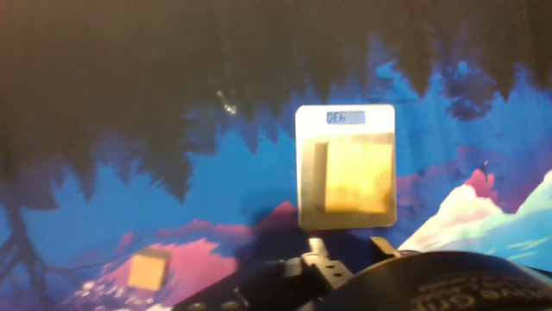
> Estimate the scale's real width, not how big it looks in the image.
3.9 inches
